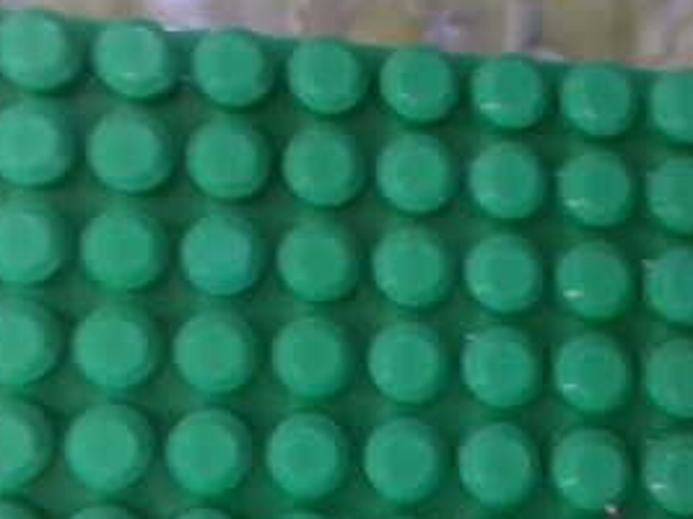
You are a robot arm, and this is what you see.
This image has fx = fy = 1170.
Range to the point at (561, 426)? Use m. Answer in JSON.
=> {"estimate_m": 0.398}
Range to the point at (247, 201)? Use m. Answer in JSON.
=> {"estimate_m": 0.393}
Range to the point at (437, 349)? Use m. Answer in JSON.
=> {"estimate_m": 0.389}
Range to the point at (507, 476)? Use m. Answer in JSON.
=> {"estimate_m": 0.387}
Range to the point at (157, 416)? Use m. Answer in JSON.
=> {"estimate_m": 0.385}
